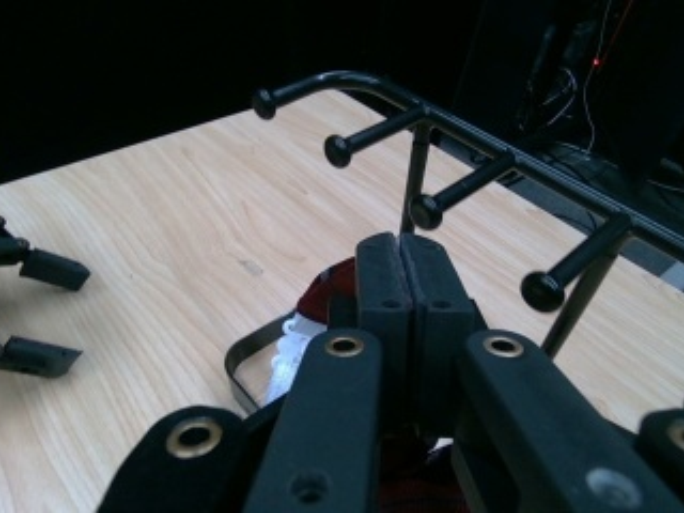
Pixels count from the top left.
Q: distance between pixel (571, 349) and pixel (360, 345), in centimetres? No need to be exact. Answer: 32 cm
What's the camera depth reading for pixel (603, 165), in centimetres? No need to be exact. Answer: 175 cm
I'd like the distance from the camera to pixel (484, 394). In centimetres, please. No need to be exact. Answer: 6 cm
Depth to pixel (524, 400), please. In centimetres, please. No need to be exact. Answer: 6 cm
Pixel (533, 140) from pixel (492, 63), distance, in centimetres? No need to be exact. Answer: 38 cm
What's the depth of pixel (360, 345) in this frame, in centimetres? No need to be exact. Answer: 7 cm
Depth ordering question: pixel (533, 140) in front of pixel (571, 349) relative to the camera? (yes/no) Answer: No
